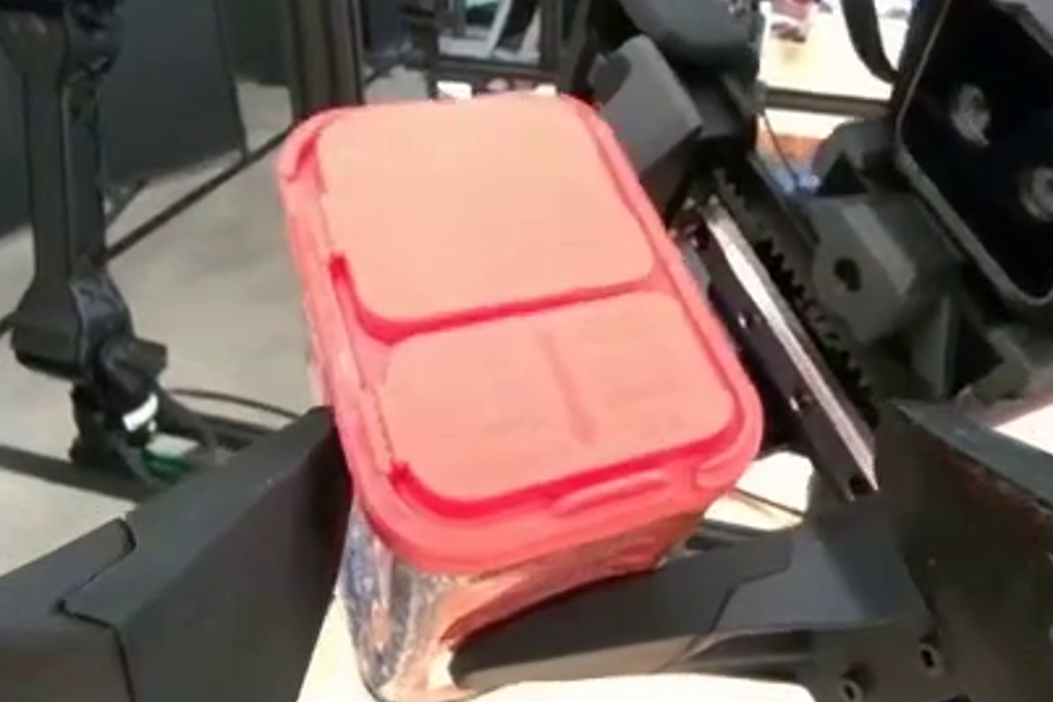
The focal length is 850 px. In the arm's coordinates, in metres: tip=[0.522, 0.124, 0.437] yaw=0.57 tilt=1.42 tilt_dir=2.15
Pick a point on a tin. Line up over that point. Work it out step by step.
Tin: at (506, 365)
Going straight down, the gripper lands at: (637, 454)
Gap right in the picture ≈ -0.014 m
Gap up in the picture ≈ -0.013 m (measured in the arm's xy plane; from this camera angle, the point appears above the landing spot)
Picture right, in the arm's axes = (cos(yaw), sin(yaw)) = (cos(0.57), sin(0.57)) = (0.842, 0.540)
Picture up, in the arm's axes = (-sin(yaw), cos(yaw)) = (-0.540, 0.842)
Move = gap right × picture right + gap up × picture up = -0.014 × (0.842, 0.540) + (-0.013) × (-0.540, 0.842) = (-0.005, -0.019) m
Goal = tip + move = (0.522, 0.124) + (-0.005, -0.019) = (0.517, 0.105) m
Distance to move = √((-0.005)² + (-0.019)²) = 0.01965 m
Already lined up (within 0.02 m)? 0.01965 < 0.02, so yes
